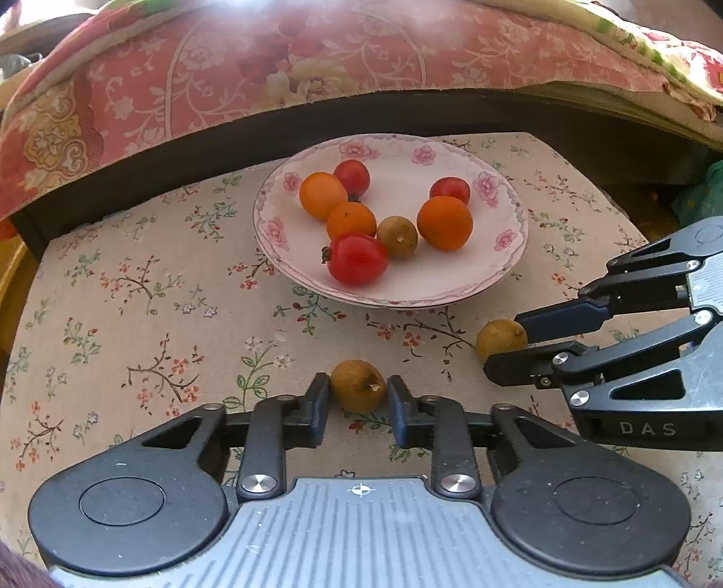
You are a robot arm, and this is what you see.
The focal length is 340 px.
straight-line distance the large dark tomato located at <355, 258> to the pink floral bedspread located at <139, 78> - 26.5cm
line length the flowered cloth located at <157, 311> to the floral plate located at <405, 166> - 22.2cm
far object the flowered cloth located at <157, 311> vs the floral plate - the floral plate
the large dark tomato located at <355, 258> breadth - 3.3cm
